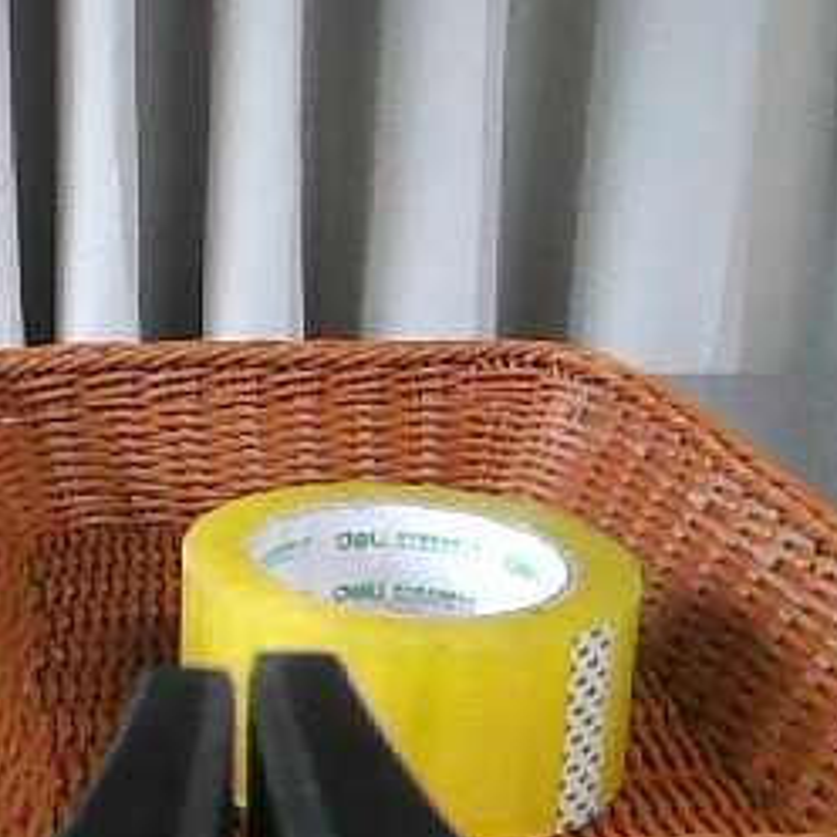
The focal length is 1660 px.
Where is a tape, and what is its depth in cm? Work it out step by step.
Location: (531, 663)
Edge pixels: (185, 640), (628, 682)
Span in pixels = sqrt((628 - 185)^2 + (682 - 640)^2) = 445 px
Physical span: about 9.9 cm
Depth = focal length * physical span / span in pixels = 1660 * 9.9 / 445 = 36.9 cm
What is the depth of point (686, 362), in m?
0.768
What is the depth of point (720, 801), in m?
0.381
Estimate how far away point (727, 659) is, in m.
0.417
